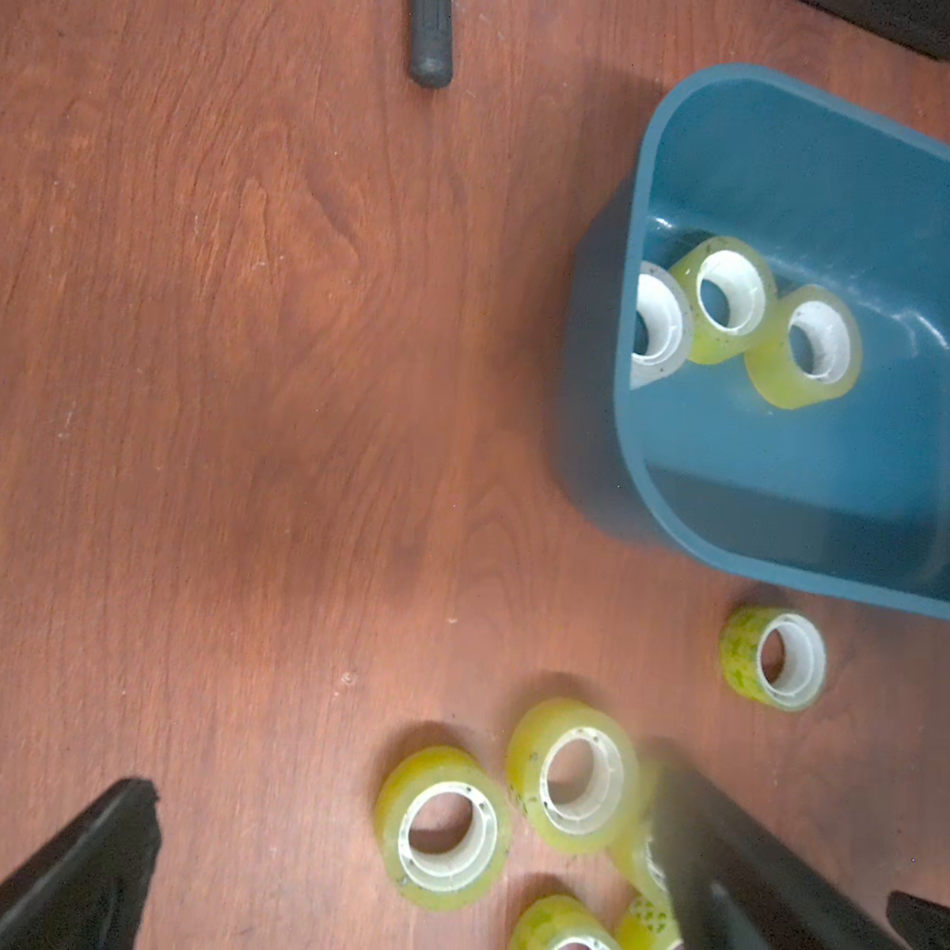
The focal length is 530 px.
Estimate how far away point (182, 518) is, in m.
0.194
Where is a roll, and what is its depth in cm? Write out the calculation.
Position in the image: (441, 882)
Edge pixels: (380, 847), (506, 808)
Size in the image = √((506 - 380)² + (847 - 808)²) = 132 px
Real size ≈ 4.7 cm
Depth = focal length × real size / size in the image = 530 × 4.7 / 132 = 18.9 cm
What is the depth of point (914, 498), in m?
0.265
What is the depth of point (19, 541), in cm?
18.2
